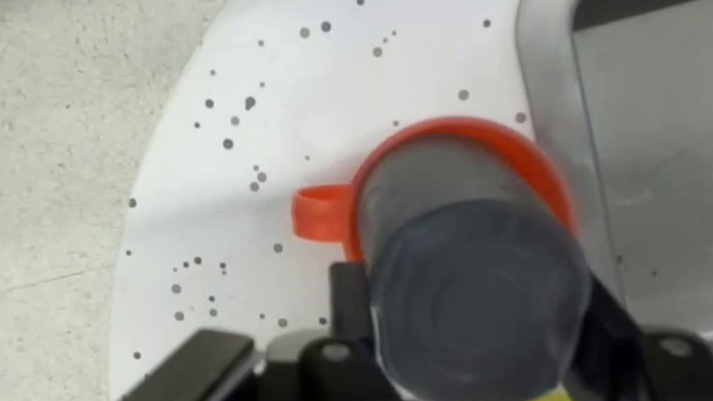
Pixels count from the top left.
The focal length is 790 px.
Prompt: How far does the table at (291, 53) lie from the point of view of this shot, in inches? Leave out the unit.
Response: 9.1

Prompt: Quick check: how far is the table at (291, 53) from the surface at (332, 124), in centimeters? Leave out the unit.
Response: 2.4

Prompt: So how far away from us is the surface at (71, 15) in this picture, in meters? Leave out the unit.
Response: 0.801

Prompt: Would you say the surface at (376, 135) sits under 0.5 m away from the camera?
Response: Yes.

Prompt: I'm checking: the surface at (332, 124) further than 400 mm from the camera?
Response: No.

